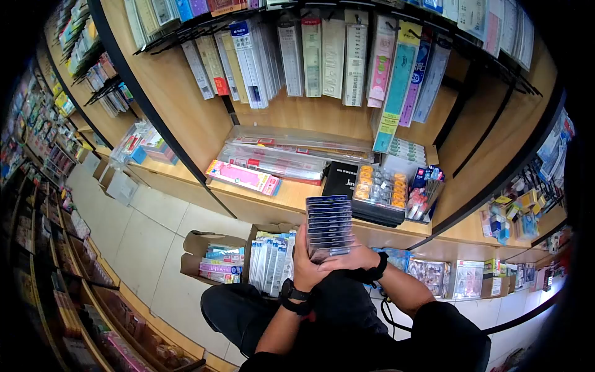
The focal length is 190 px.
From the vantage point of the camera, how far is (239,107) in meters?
0.72

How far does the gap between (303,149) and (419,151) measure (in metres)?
0.43

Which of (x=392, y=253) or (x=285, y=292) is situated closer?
(x=285, y=292)

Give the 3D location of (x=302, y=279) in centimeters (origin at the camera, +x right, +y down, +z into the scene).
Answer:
(2.9, 19.8, 36.4)

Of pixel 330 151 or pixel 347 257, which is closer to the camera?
pixel 347 257

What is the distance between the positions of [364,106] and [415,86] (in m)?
0.23

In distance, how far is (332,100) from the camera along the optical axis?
1.876 ft

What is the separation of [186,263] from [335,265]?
2.557 ft

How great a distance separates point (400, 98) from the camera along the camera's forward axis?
0.35 m

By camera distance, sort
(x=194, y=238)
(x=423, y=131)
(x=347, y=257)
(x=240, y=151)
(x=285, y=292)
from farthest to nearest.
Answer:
(x=194, y=238) → (x=240, y=151) → (x=423, y=131) → (x=285, y=292) → (x=347, y=257)

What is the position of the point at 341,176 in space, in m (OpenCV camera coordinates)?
(0.175, -0.024, 0.617)

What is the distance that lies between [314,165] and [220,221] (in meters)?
0.73

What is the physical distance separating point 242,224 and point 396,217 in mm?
859

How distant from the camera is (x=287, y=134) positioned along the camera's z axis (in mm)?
791

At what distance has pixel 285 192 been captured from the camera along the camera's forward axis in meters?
0.66

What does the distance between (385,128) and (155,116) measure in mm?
637

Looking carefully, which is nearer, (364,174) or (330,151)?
(364,174)

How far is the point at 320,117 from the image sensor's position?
0.66 m

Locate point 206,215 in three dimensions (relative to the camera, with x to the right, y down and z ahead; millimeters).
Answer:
(-512, 199, 1110)

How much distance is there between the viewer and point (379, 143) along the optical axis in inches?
18.80

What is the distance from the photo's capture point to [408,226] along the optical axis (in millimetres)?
549

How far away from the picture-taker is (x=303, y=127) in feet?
2.43

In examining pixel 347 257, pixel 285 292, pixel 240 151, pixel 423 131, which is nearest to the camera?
pixel 347 257
